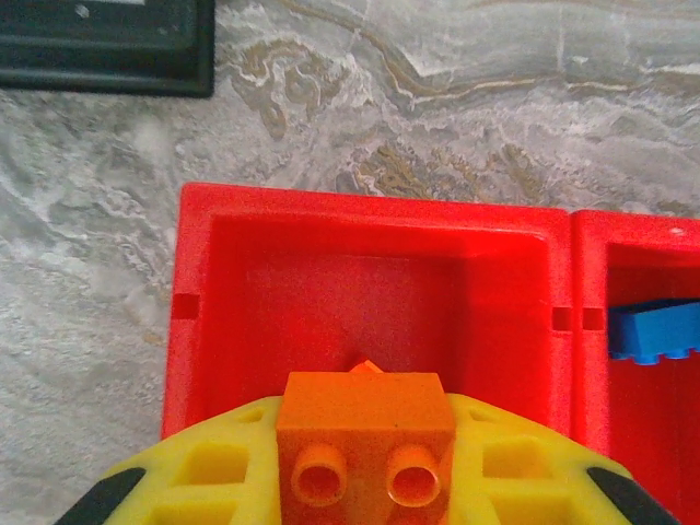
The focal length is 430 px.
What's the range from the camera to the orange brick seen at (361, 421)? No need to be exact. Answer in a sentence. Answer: In this image, the depth of the orange brick seen at (361, 421) is roughly 7 cm.
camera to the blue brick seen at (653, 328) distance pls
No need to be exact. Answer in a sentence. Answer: Relative to the camera, the blue brick seen at (653, 328) sits at a depth of 18 cm.
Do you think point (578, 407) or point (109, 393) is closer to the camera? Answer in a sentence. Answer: In the comparison between point (578, 407) and point (109, 393), the closer to the camera is point (578, 407).
